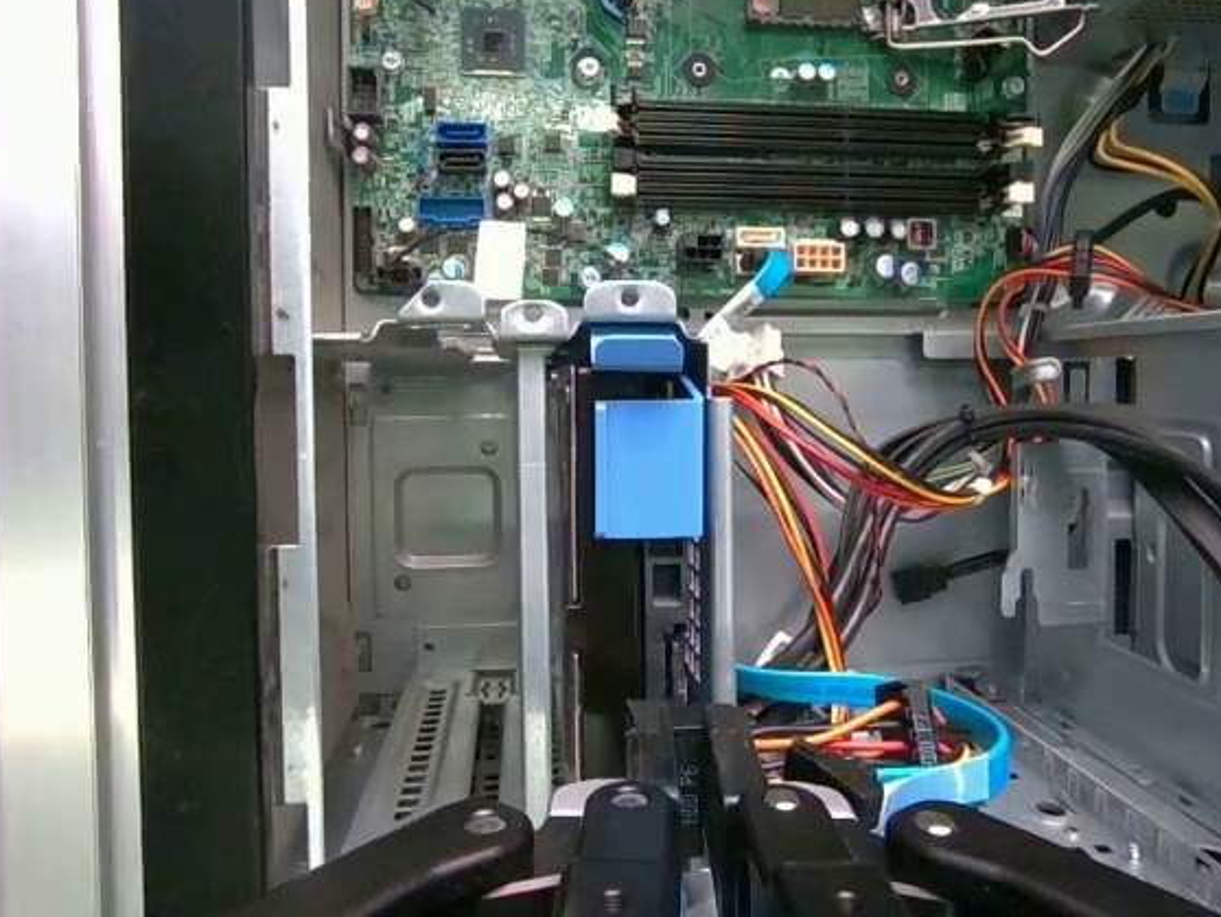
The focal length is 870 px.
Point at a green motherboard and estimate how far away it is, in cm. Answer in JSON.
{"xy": [535, 3], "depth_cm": 29.5}
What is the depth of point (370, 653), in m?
0.305
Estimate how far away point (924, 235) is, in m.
0.309
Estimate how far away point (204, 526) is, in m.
0.137
